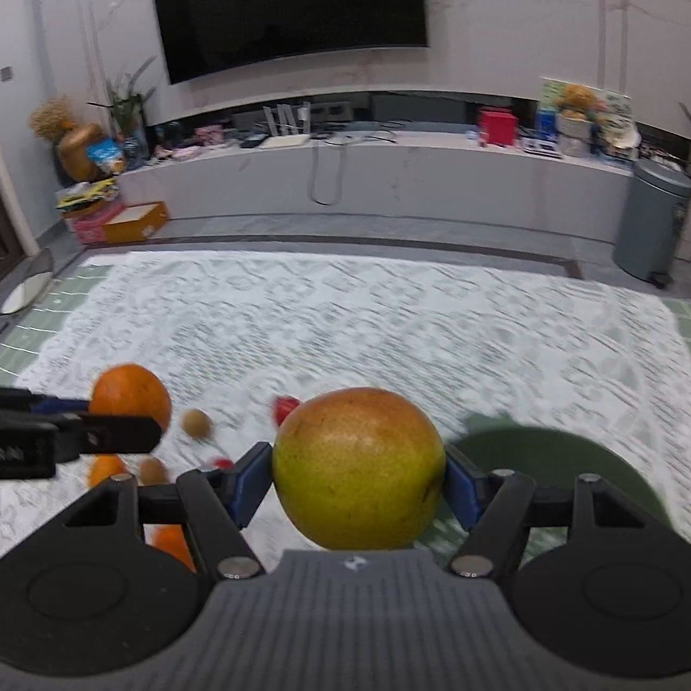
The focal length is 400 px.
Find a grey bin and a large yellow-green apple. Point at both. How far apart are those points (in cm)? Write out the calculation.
Grey bin: at (659, 190), depth: about 92.8 cm
Large yellow-green apple: at (357, 456), depth: about 11.0 cm
Gap in the image plane: about 113.7 cm
Depth gap = 92.8 - 11.0 = 81.8 cm
Distance = sqrt(gap in the image plane^2 + depth gap^2) = sqrt(113.7^2 + 81.8^2) = 140.1 cm
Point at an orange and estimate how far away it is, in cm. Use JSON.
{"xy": [124, 389], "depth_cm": 17.7}
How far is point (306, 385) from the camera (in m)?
0.385
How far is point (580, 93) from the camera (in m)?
1.112
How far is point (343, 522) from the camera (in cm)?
10.9
